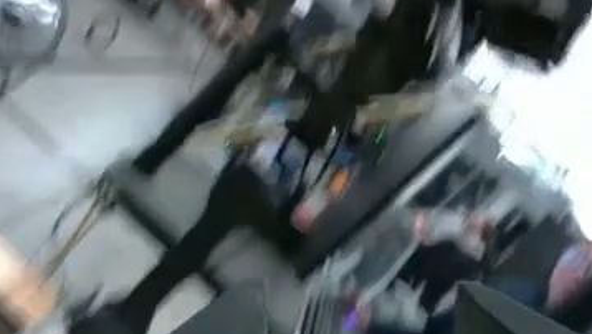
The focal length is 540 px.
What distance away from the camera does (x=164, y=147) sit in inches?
40.49

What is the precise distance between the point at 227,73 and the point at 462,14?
74.4 centimetres

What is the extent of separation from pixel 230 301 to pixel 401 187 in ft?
2.593

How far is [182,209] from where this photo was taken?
105.3 centimetres

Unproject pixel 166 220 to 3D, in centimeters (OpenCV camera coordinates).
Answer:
(-23.2, 9.7, 96.8)

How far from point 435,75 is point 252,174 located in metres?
0.305

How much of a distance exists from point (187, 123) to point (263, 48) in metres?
0.195

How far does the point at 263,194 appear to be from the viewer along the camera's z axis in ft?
2.035

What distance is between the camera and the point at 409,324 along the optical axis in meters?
1.444

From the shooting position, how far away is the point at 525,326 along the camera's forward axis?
3.17 inches

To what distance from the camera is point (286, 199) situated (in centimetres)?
62.6

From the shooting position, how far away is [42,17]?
323.5 centimetres

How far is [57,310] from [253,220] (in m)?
0.368

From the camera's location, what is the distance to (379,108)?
429mm

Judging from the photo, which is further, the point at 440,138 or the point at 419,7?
the point at 440,138

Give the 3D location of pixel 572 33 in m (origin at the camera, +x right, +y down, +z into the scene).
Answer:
(0.137, -0.066, 0.263)

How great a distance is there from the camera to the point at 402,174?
87.2 cm

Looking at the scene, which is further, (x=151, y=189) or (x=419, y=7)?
(x=151, y=189)

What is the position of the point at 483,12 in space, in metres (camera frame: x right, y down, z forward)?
(0.099, -0.081, 0.284)

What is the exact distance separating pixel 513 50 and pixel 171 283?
1.603 ft
